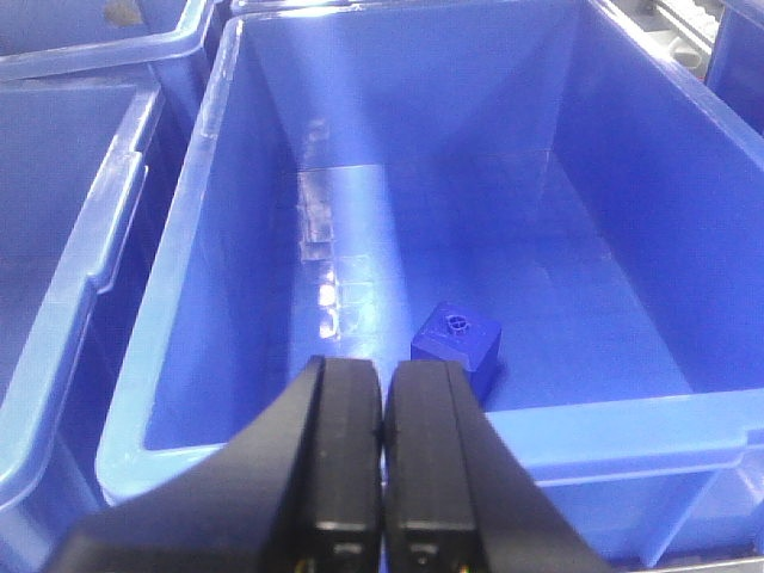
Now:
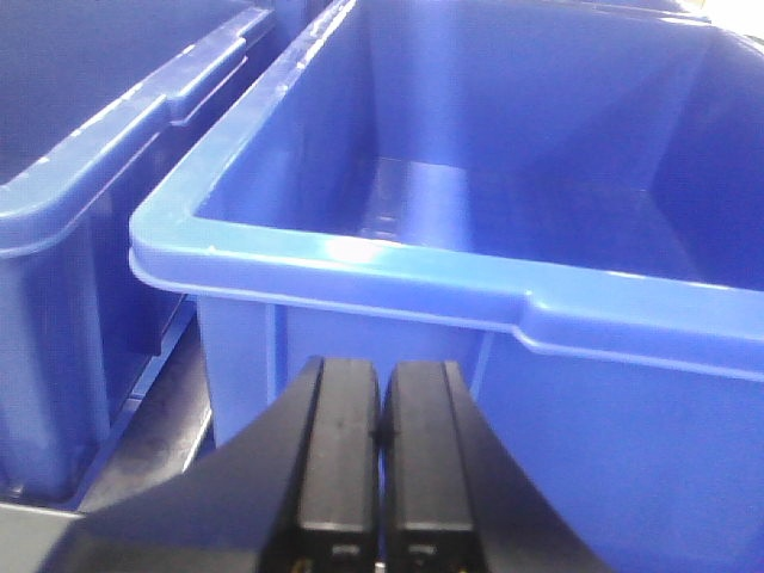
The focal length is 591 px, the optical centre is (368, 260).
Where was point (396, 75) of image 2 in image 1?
[296, 95]
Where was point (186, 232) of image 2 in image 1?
[143, 471]
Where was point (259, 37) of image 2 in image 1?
[154, 128]
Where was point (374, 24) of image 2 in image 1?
[261, 53]
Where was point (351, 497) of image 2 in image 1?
moved
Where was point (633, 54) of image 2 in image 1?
[512, 32]
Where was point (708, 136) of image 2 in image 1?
[591, 105]
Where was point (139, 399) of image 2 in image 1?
hidden
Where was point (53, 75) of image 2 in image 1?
out of view
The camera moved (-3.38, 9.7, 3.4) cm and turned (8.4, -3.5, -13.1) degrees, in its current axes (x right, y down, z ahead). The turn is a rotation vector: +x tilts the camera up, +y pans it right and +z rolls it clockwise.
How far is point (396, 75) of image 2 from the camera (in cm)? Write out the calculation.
In image 1: (296, 95)
Lens distortion: small
Without the rotation = (296, 95) rotated by (-8.4, 3.5, 13.1) degrees = (362, 178)
Shift in y = 178 - 75 = 103 px
Pixels from centre = 178 - 260 = -82 px
Depth = (focal length · move down - pixels from centre · move ahead) / shift = (591 · 9.7 - (-82) · 3.4) / 103 = (5732.7 - (-278.8)) / 103 = 6011.5 / 103 = 58.4 cm
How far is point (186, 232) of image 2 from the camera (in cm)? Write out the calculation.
In image 1: (143, 471)
Lens distortion: small
Without the rotation = (143, 471) rotated by (-8.4, 3.5, 13.1) degrees = (118, 511)
Shift in y = 511 - 232 = 279 px
Pixels from centre = 511 - 260 = 251 px
Depth = (focal length · move down - pixels from centre · move ahead) / shift = (591 · 9.7 - 251 · 3.4) / 279 = (5732.7 - 853.4) / 279 = 4879.3 / 279 = 17.5 cm
